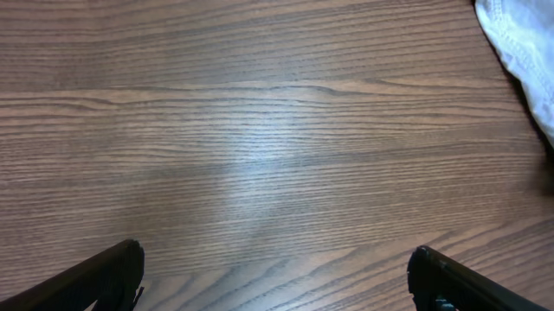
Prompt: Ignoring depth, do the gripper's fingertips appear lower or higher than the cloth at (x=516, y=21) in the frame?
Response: lower

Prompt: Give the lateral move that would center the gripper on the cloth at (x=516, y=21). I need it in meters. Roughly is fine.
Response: right by 0.28 m

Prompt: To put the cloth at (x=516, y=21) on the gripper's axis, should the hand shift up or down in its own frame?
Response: up

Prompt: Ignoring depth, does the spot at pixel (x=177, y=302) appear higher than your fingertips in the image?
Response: no

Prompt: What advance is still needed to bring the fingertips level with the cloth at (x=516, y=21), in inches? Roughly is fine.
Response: 12 in

